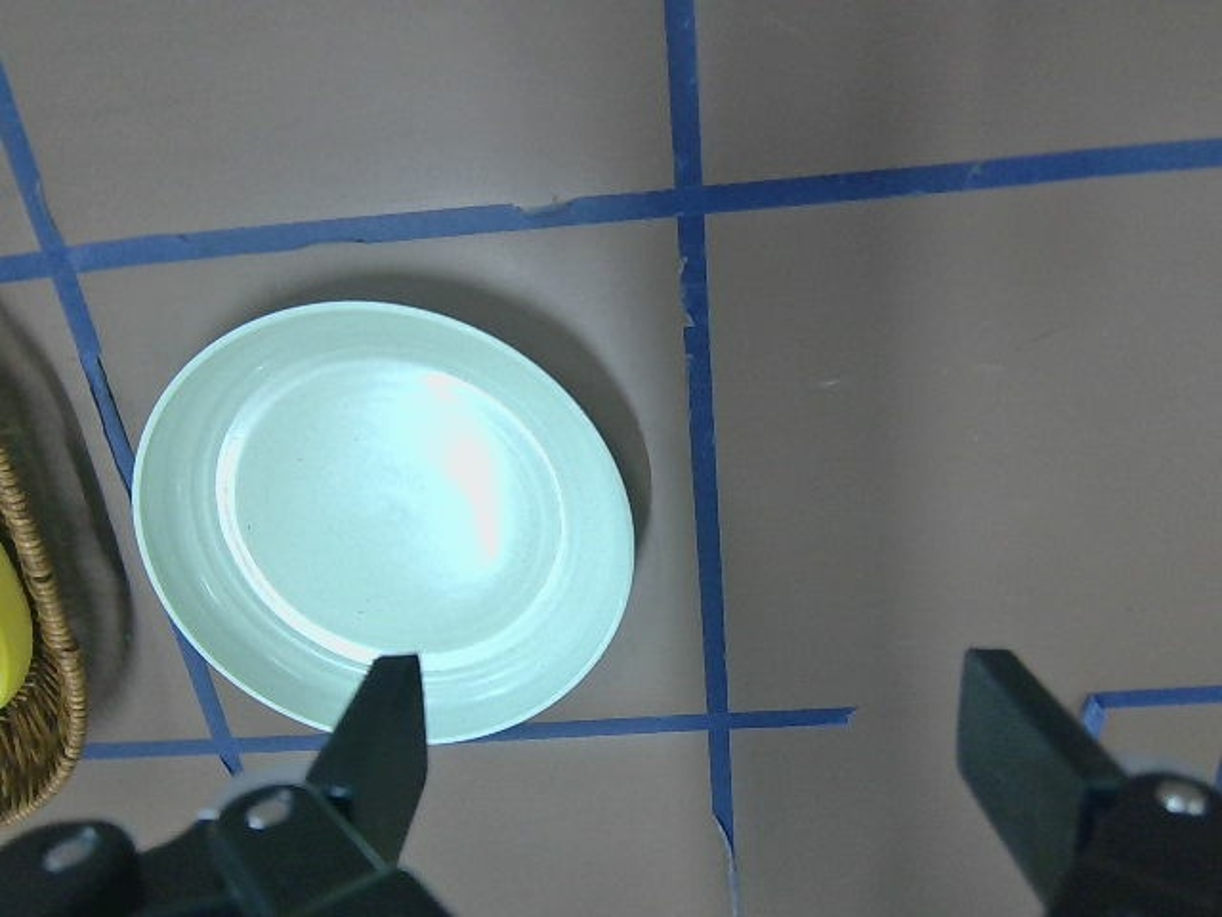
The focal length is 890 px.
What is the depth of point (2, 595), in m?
0.36
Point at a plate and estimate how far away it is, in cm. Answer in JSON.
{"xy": [367, 482], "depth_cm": 36.1}
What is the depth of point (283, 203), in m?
0.32
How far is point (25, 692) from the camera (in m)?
0.40
